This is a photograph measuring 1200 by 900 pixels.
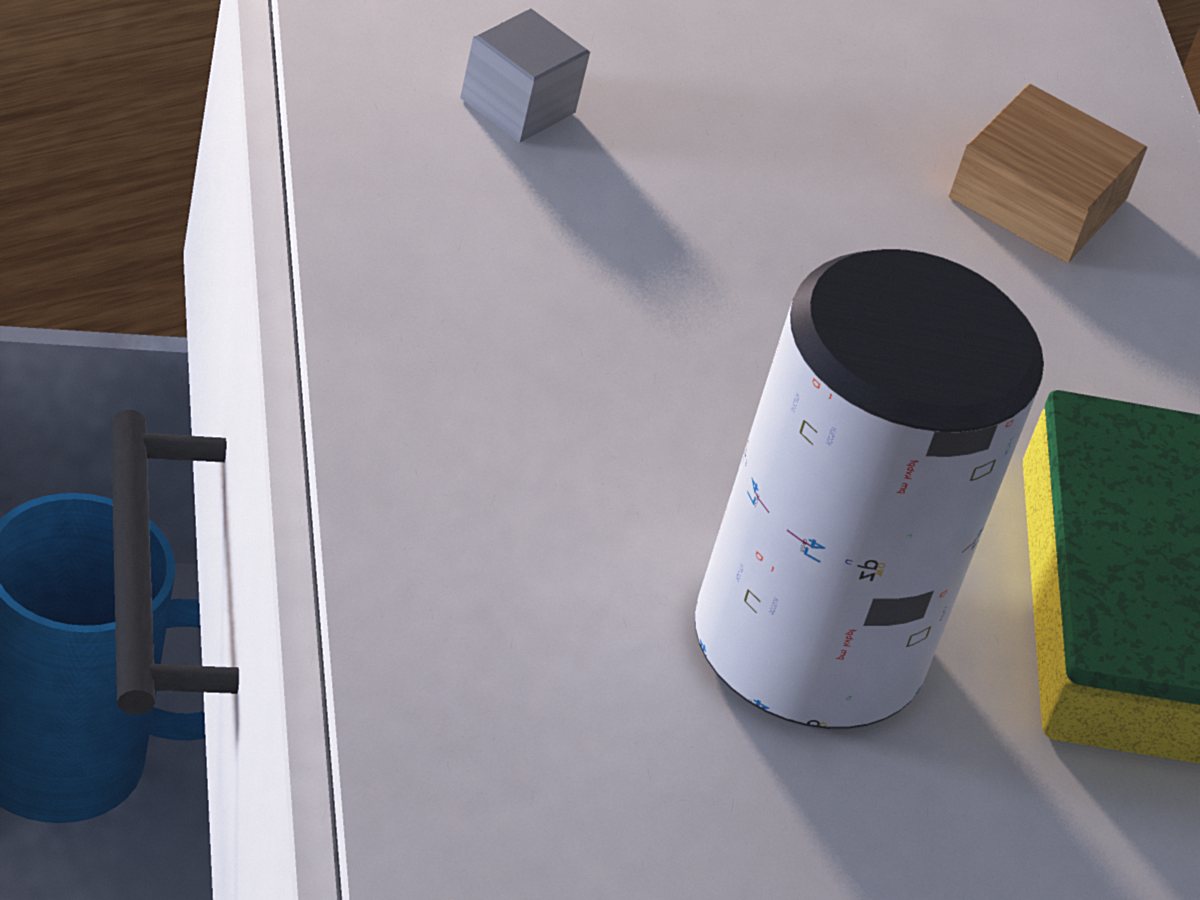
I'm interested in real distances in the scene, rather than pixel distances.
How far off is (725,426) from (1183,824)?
0.180 meters

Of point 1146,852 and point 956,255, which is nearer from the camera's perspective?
point 1146,852

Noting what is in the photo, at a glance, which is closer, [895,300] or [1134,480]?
[895,300]

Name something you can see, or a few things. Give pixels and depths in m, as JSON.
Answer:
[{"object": "can", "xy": [865, 485], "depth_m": 0.859}, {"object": "mug", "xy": [73, 667], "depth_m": 1.180}]

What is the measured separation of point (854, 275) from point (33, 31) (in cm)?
84.6

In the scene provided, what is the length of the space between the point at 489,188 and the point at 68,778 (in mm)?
299

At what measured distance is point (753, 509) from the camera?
89.1cm

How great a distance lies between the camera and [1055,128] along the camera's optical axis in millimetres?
1101

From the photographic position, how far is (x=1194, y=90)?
331.2cm

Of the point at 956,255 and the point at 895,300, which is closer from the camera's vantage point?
the point at 895,300

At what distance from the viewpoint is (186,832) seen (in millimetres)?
1247

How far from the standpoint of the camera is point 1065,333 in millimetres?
1066

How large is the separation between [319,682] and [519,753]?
0.060 m

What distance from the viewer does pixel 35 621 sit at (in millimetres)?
1167

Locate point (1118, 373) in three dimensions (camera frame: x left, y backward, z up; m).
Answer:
(-0.160, -1.057, 0.024)

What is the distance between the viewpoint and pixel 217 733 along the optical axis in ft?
3.446

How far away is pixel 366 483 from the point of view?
95.9cm

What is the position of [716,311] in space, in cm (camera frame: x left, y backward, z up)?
(-3.5, -104.1, 4.2)
